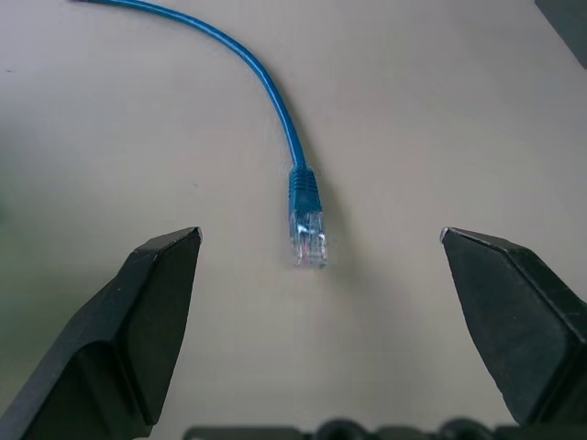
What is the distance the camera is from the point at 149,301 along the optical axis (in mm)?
67

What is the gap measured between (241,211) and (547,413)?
0.11 metres

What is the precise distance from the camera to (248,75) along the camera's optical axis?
17.6cm

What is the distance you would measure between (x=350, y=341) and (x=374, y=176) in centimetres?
6.8

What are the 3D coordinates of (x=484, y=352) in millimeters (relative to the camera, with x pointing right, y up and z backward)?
(44, -30, -82)

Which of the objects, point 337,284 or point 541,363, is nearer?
point 541,363

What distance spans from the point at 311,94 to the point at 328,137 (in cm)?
2.7

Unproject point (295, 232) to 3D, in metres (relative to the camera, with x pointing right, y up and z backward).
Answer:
(0.001, -0.004, -0.134)

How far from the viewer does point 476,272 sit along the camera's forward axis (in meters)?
0.09

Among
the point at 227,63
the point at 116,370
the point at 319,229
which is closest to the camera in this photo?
the point at 116,370

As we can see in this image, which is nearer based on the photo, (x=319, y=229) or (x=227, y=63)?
(x=319, y=229)

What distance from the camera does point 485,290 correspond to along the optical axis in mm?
82

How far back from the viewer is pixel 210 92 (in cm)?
17.1

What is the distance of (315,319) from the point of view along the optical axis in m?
0.12

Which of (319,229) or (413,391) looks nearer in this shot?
(413,391)

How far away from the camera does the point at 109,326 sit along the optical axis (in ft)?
0.20

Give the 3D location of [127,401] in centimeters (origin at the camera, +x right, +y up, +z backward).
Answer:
(-3.0, -3.3, -6.5)

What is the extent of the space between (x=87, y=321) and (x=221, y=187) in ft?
0.30

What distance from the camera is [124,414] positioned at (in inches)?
2.56

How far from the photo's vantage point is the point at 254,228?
5.44 inches

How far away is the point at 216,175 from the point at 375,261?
7.3 centimetres

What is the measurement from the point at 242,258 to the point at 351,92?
0.10 meters

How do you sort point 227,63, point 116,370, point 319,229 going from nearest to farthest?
point 116,370 < point 319,229 < point 227,63
